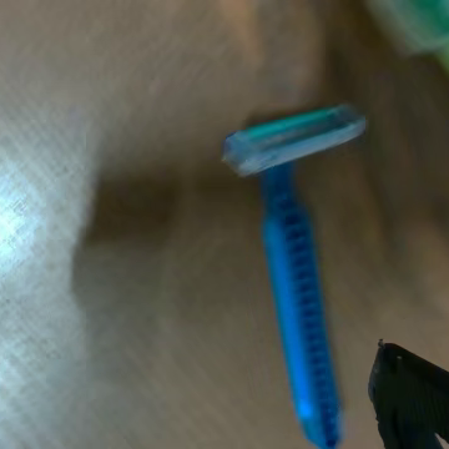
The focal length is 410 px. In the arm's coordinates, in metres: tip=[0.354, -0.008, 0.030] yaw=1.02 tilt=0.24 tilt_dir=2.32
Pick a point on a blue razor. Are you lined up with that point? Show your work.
Blue razor: at (263, 147)
Where the gripper would land: (158, 299)
Error right in the picture: about 0.027 m
Error up in the picture: about 0.051 m
Picture right, in the arm's axes = (cos(yaw), sin(yaw)) = (cos(1.02), sin(1.02)) = (0.523, 0.852)
Picture up, in the arm's axes = (-sin(yaw), cos(yaw)) = (-0.852, 0.523)
Move = error right * picture right + error up * picture up = 0.027 * (0.523, 0.852) + 0.051 * (-0.852, 0.523) = (-0.029, 0.050) m
Target = tip + move = (0.354, -0.008) + (-0.029, 0.050) = (0.325, 0.042) m
Distance to move = sqrt((-0.029)^2 + 0.050^2) = 0.058 m
Lined up (within 0.02 m)? 0.058 >= 0.02, so no
